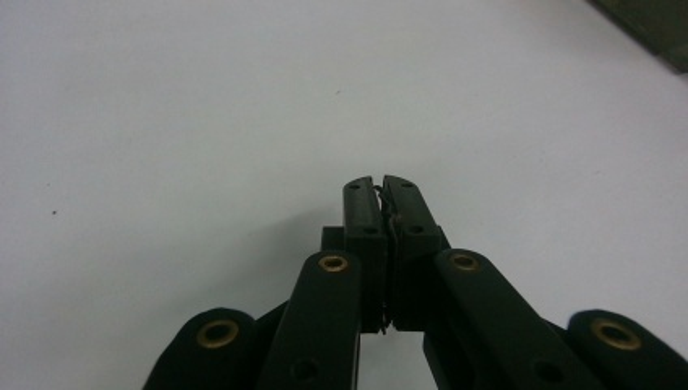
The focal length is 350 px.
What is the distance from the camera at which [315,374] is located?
4.8cm

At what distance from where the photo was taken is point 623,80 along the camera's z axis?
193 millimetres

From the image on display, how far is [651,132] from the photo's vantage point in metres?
0.176

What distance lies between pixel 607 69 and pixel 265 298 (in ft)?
0.720

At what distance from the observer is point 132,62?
7.30 inches

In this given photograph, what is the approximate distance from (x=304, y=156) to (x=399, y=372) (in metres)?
0.096

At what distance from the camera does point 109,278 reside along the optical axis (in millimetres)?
131

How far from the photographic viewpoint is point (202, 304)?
0.419 feet

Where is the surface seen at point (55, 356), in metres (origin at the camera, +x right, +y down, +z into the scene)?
(-0.097, 0.054, 0.118)

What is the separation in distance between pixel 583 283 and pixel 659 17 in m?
0.171

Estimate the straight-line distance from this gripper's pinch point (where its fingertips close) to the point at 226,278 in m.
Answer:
0.062

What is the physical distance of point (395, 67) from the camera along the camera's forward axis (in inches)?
7.50

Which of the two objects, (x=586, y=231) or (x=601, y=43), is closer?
(x=586, y=231)

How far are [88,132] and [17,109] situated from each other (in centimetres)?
4.0

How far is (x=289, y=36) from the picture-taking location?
199 millimetres

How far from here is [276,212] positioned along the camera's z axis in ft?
0.481

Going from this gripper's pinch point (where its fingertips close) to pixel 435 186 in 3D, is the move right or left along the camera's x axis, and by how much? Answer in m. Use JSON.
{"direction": "right", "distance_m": 0.031}

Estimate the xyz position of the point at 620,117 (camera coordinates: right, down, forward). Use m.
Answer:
(0.142, -0.040, 0.180)

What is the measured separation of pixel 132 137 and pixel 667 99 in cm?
27.3

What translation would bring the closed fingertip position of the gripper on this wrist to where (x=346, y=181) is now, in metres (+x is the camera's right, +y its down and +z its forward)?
(-0.009, -0.014, 0.042)

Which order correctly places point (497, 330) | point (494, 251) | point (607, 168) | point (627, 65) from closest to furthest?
point (497, 330), point (494, 251), point (607, 168), point (627, 65)

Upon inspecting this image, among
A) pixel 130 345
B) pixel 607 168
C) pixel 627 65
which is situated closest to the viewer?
pixel 130 345

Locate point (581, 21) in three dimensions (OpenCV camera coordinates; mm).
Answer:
(148, -108, 217)

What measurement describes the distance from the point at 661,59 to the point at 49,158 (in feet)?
1.064

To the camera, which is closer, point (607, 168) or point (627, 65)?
point (607, 168)

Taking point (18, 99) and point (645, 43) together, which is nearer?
point (18, 99)

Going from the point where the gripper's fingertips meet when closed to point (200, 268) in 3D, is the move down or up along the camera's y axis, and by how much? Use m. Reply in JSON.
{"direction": "down", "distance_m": 0.021}
